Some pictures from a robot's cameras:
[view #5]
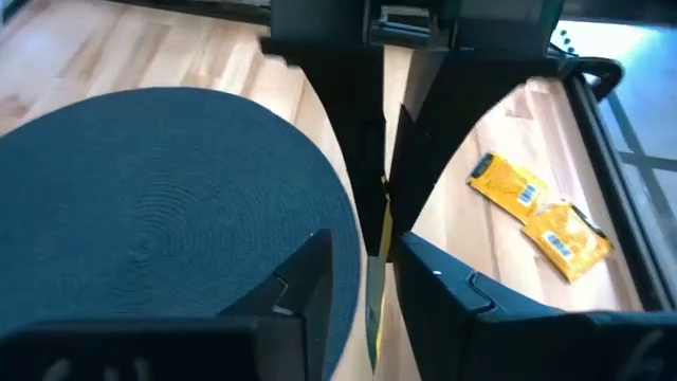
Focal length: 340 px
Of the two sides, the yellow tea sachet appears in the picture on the right.
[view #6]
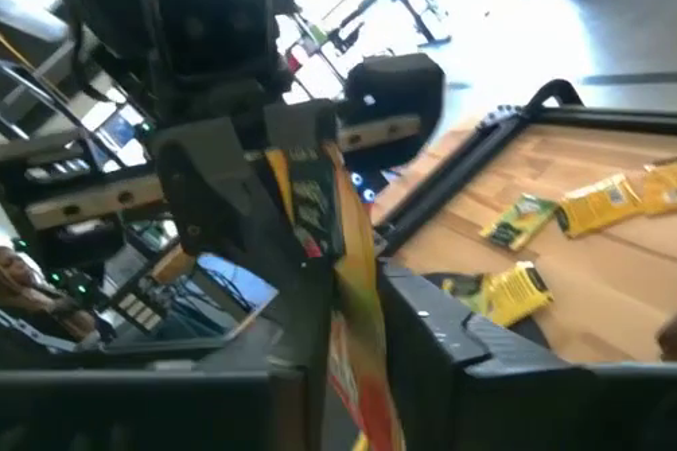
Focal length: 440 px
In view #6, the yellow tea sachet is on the right.
